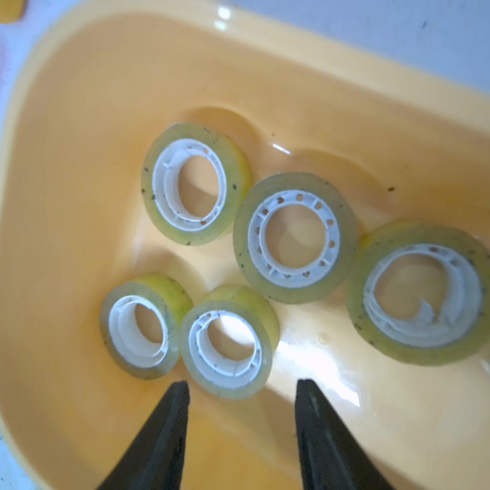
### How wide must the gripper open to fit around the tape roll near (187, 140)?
About 4.7 cm across.

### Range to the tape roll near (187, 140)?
About 11.5 cm.

